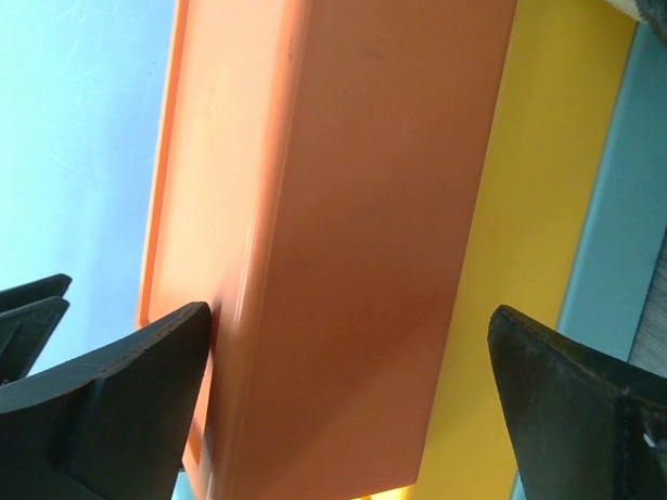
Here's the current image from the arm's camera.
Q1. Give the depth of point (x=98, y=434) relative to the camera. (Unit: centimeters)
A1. 8.5 centimeters

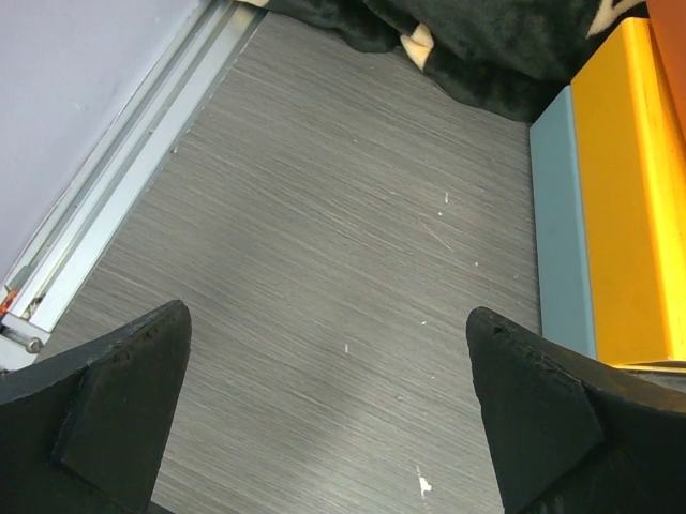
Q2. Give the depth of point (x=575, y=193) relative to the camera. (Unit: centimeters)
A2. 36.4 centimeters

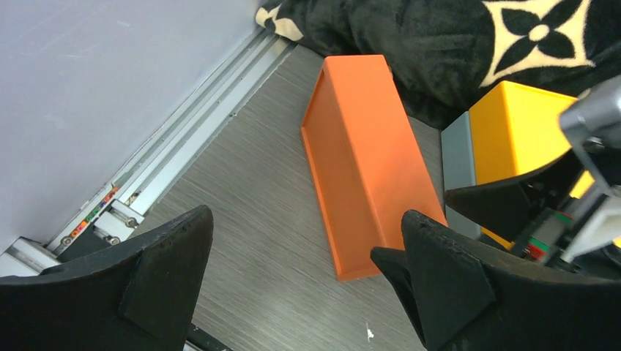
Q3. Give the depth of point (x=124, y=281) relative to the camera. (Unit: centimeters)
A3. 7.8 centimeters

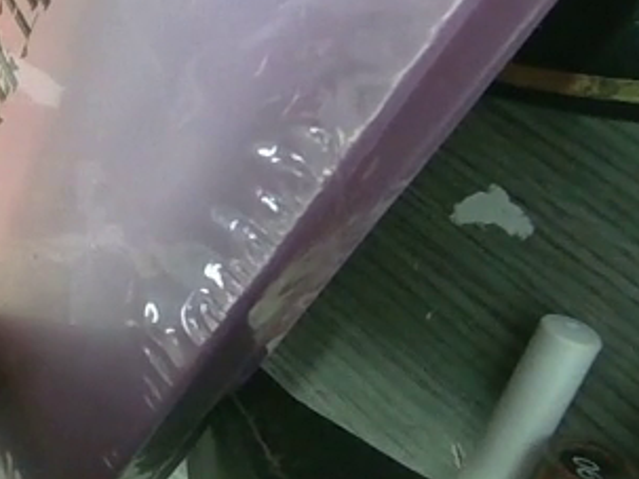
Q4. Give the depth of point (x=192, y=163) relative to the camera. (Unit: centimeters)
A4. 10.0 centimeters

